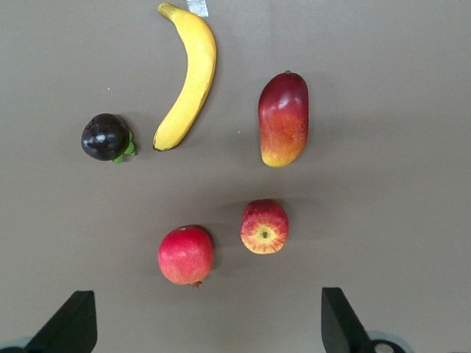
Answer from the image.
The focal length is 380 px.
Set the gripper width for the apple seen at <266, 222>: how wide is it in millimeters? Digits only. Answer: 60
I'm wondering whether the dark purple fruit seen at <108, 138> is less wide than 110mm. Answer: Yes
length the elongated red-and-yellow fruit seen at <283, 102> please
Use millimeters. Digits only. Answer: 115
